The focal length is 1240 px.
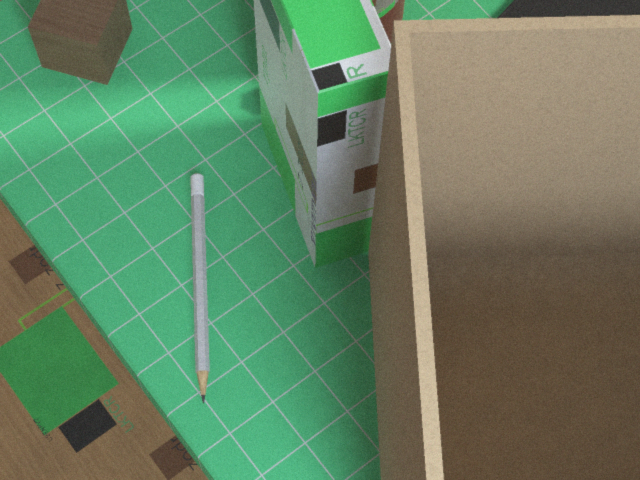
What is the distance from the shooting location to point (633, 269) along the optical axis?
0.68 m

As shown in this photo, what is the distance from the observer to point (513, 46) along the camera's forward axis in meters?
0.49

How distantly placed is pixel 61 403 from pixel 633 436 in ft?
3.58

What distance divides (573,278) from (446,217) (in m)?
0.09

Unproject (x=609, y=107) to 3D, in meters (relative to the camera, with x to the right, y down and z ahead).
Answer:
(0.126, -0.058, 0.541)

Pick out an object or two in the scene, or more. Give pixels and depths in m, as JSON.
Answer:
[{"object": "box", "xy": [324, 114], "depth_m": 0.534}, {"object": "cube", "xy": [81, 36], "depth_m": 0.694}]

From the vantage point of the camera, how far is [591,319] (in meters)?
0.67

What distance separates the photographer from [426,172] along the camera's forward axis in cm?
59.0

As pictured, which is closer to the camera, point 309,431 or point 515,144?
point 515,144

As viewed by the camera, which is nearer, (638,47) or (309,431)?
(638,47)

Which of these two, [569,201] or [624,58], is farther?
[569,201]

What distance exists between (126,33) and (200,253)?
0.497 ft

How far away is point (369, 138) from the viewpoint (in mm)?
567

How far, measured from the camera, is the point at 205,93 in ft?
2.39

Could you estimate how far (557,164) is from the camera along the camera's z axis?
58.7 centimetres

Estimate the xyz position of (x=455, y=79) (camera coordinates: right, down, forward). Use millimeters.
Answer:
(56, -67, 516)

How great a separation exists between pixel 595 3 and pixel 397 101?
313 mm

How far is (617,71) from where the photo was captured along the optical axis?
0.51 m
